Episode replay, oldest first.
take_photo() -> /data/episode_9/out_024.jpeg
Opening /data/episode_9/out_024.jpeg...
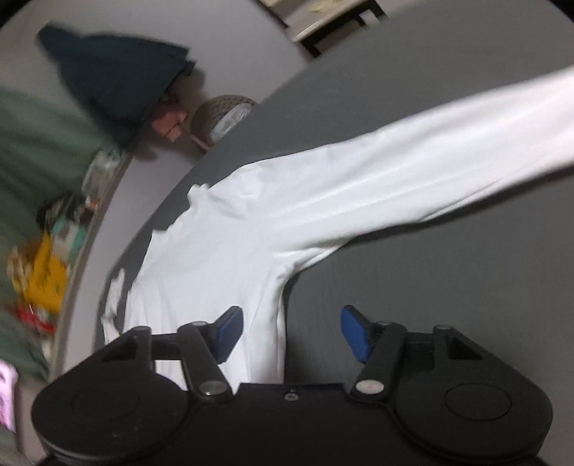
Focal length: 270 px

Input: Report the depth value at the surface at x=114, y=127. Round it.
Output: 107 cm.
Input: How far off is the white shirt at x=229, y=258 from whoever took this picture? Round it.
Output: 30 cm.
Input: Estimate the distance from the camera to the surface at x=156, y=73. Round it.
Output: 102 cm.
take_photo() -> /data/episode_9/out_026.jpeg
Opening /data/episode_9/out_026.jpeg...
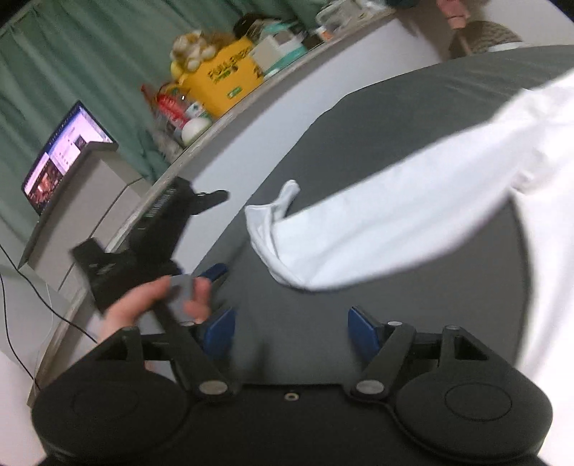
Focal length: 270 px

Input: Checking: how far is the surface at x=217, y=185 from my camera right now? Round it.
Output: 55 cm.
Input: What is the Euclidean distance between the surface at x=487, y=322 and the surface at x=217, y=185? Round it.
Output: 54 cm.
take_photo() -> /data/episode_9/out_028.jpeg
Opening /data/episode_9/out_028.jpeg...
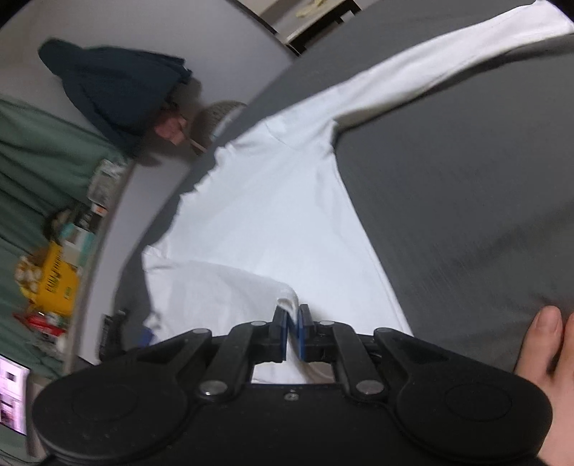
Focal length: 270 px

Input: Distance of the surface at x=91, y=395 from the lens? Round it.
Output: 5 cm.
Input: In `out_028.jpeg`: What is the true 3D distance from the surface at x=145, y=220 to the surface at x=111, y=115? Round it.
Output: 63 cm.
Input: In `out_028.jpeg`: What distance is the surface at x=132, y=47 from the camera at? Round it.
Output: 109 cm.
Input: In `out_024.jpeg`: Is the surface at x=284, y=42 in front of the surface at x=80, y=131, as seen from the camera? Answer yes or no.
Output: No.
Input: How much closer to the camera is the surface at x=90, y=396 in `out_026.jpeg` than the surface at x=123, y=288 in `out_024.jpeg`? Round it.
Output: 53 cm.
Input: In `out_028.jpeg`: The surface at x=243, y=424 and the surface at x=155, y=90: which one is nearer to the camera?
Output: The surface at x=243, y=424.
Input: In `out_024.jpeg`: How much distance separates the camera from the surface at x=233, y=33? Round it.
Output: 118 cm.
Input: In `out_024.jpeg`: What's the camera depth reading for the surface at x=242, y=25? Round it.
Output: 115 cm.
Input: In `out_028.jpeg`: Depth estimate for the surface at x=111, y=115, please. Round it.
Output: 106 cm.
